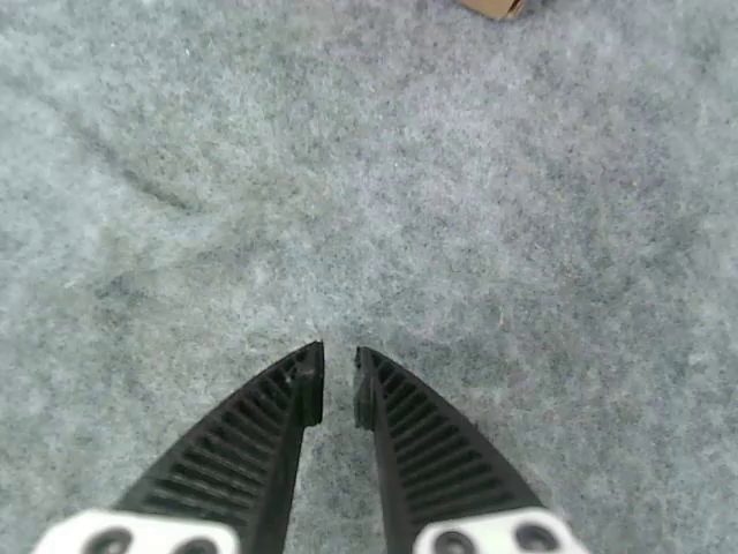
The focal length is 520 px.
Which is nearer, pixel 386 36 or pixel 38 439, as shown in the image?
pixel 38 439

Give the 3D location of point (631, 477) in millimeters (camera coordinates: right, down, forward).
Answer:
(70, 56, 147)

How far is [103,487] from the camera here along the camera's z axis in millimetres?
131

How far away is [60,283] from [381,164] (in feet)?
0.295

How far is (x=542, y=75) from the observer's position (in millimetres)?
157

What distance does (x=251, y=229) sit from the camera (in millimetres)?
142

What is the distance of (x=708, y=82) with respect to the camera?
0.534ft

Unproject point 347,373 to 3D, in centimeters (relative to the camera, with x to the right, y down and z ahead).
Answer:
(-0.9, 2.6, 14.0)

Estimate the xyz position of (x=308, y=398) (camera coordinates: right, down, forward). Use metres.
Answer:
(-0.016, 0.026, 0.114)

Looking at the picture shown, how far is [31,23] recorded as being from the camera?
13.9 centimetres

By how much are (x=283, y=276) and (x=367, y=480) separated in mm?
59

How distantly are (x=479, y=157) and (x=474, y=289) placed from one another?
39 millimetres

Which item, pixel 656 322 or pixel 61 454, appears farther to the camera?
pixel 656 322

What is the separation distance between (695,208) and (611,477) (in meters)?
0.083

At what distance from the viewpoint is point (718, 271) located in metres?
0.155

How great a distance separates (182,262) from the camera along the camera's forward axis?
13.9cm

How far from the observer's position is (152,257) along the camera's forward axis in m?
0.138

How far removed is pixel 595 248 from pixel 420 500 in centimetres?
9.9

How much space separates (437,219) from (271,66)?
0.064 m

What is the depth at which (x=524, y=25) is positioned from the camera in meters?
0.158

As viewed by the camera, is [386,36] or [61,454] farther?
[386,36]
